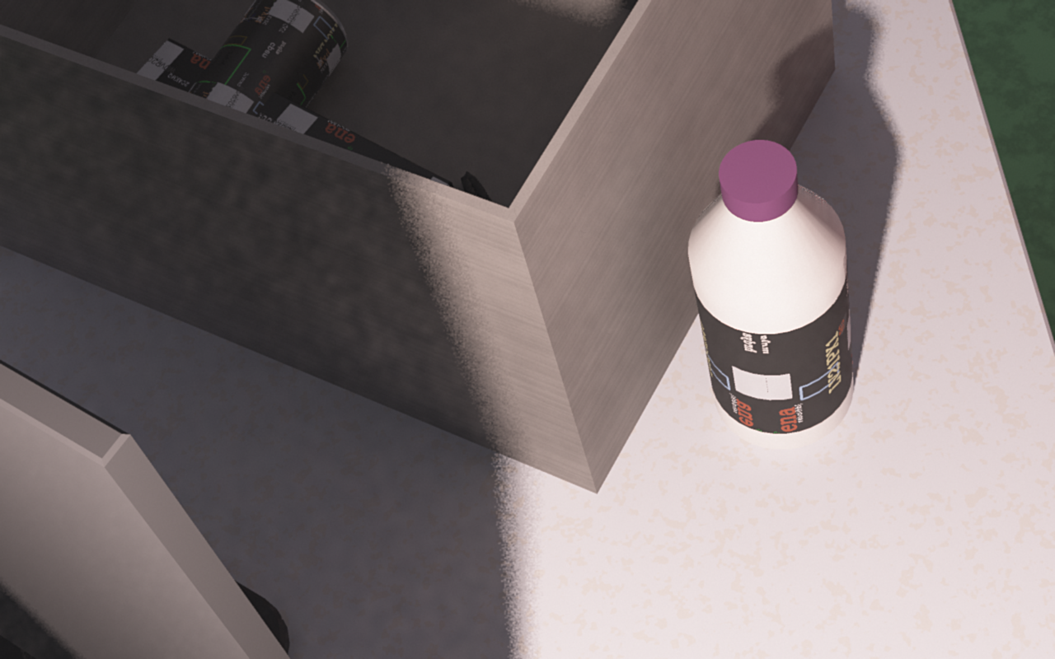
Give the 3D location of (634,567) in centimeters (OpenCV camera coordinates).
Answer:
(4.7, 10.5, 87.5)

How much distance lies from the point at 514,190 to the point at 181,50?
18.8 centimetres

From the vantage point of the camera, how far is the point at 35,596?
60.3 centimetres

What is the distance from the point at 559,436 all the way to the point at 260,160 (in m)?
0.185

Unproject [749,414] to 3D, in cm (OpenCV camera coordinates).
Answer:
(9.8, 3.8, 87.3)

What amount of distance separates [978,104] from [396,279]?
333 millimetres

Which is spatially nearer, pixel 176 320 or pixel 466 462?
pixel 466 462

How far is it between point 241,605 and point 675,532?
17.93 inches

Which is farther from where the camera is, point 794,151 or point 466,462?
point 794,151

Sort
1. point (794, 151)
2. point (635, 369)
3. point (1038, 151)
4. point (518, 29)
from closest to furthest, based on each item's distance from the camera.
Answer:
point (635, 369), point (794, 151), point (518, 29), point (1038, 151)

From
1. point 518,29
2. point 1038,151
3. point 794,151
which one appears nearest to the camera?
point 794,151

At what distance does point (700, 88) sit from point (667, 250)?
7.5cm

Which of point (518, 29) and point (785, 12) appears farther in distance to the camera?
point (518, 29)

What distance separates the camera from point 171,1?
109.5 centimetres

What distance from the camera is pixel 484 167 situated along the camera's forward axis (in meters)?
0.999

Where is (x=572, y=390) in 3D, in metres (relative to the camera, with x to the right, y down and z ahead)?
(0.019, 0.025, 0.823)

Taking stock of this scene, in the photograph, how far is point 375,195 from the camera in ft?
2.465

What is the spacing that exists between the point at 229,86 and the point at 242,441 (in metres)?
0.180

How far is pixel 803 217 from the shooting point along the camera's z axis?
781mm

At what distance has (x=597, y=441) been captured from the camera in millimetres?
873

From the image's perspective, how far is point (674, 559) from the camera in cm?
87.4

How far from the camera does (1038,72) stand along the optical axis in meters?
1.749

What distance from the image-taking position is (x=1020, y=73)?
1.752m
